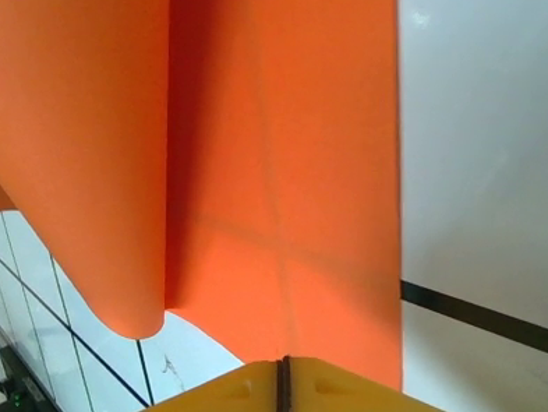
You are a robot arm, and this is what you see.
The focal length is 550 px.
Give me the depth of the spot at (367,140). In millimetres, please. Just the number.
93
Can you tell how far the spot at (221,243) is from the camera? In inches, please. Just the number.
6
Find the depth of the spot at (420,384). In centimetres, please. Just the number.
10
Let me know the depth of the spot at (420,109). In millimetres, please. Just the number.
83
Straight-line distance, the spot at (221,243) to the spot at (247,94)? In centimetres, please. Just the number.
4
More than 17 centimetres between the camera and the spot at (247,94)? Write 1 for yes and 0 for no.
0
